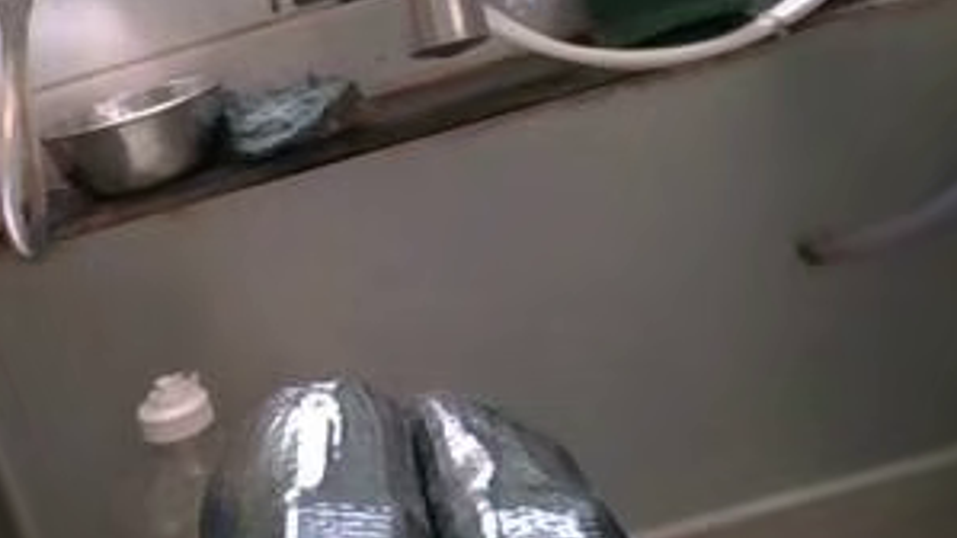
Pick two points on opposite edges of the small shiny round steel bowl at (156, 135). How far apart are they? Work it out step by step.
Real size ≈ 6.9 cm
Edge pixels: (61, 162), (216, 119)
Apparent size = √((216 − 61)² + (162 − 119)²) = 161 px
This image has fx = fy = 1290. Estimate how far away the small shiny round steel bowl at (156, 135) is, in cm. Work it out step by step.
Distance from the camera = focal length × real size ÷ apparent size = 1290 × 6.9 ÷ 161 = 55.3 cm
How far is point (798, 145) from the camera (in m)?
0.561
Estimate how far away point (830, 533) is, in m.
0.593
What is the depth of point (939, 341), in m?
0.594
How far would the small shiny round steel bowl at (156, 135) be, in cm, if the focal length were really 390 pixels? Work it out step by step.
Distance from the camera = focal length × real size ÷ apparent size = 390 × 6.9 ÷ 161 = 16.7 cm
